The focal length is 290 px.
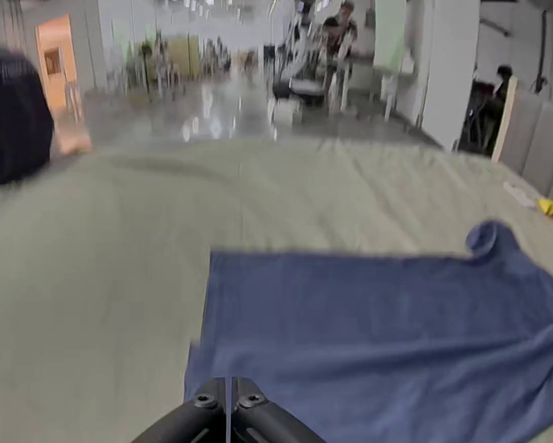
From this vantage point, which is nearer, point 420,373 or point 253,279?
point 420,373

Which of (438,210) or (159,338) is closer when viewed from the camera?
(159,338)

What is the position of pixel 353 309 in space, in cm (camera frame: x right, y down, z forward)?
(9.7, 10.5, 34.1)

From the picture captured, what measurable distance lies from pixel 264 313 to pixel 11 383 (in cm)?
31.2

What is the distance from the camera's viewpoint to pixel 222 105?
3.945 meters

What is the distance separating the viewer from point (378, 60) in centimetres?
381.2

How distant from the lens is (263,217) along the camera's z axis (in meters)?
0.505

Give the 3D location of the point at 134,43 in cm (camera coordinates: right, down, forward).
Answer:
(-304.7, -424.8, 537.8)

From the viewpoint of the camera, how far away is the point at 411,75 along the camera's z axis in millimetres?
3379

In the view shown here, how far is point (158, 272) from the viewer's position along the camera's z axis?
0.369 meters

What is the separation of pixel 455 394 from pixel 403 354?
8.1 centimetres

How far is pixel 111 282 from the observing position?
346mm

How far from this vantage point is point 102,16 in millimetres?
4569

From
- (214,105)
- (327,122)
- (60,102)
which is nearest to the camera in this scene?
(327,122)

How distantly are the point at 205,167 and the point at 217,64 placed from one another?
6.343m

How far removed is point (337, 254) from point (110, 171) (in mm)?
618

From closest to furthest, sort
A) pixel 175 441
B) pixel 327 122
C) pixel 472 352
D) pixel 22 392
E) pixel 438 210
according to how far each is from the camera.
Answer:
pixel 175 441 < pixel 22 392 < pixel 472 352 < pixel 438 210 < pixel 327 122

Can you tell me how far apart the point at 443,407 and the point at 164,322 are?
0.326 m

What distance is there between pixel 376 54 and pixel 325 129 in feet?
6.803

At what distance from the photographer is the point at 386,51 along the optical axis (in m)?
3.552

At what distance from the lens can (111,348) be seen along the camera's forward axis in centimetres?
25.9

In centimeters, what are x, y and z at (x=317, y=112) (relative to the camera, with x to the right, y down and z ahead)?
(55.8, -140.3, 361.8)
